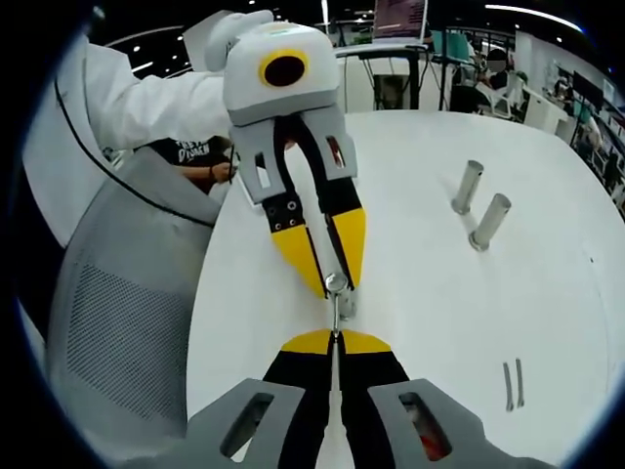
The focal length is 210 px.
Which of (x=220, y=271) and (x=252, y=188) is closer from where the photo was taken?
(x=252, y=188)

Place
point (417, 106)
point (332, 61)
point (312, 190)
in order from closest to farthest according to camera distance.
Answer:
point (332, 61)
point (312, 190)
point (417, 106)

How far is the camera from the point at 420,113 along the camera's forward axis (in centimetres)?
39.9

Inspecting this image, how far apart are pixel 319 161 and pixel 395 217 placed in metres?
0.13

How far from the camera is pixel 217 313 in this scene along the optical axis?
18.6 centimetres

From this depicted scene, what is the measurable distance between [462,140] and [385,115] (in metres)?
0.18

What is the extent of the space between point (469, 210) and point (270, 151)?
0.751ft

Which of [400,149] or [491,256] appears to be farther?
[400,149]

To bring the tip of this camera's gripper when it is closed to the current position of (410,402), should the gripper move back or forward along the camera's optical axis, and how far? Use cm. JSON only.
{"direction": "back", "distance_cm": 7.8}

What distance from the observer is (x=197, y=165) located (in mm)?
631

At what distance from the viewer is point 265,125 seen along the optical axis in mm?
123

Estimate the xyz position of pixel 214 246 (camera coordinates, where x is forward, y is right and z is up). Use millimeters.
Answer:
(243, -146, -10)

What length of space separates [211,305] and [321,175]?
178 mm

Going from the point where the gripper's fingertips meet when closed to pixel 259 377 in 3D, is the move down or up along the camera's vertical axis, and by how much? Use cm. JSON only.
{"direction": "down", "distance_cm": 5.8}

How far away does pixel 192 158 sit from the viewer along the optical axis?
2.054 ft

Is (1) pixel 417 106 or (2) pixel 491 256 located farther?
(1) pixel 417 106

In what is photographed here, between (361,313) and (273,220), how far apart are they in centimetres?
10.8

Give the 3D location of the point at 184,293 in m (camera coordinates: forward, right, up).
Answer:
(0.222, -0.189, -0.073)

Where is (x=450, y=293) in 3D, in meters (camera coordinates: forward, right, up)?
(0.161, 0.114, -0.050)

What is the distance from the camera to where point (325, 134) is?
129mm

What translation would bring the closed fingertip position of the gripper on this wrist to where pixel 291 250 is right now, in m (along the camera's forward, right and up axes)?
(-0.008, -0.024, 0.055)

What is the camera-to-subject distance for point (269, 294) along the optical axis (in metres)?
0.19

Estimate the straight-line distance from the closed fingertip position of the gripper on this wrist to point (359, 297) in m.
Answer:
0.06

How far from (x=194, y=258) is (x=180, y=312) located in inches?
3.14

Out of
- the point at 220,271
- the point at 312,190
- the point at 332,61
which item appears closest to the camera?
the point at 332,61

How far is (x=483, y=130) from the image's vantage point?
33.7cm

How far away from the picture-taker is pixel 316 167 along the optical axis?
134 mm
